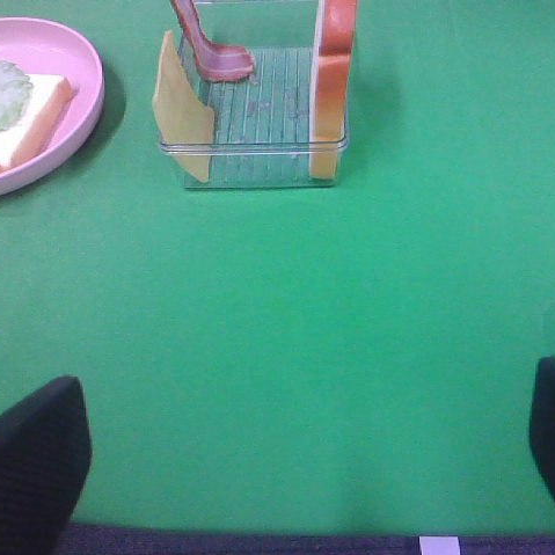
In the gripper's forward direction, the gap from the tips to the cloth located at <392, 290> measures 23.9 centimetres.
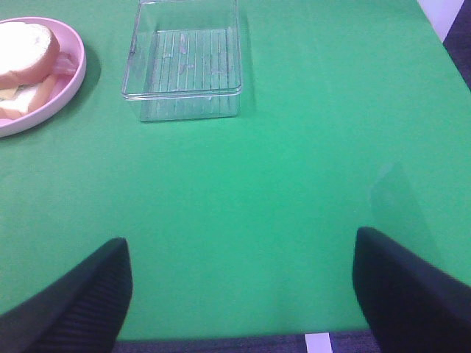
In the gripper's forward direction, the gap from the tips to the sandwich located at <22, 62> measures 34.2 centimetres.
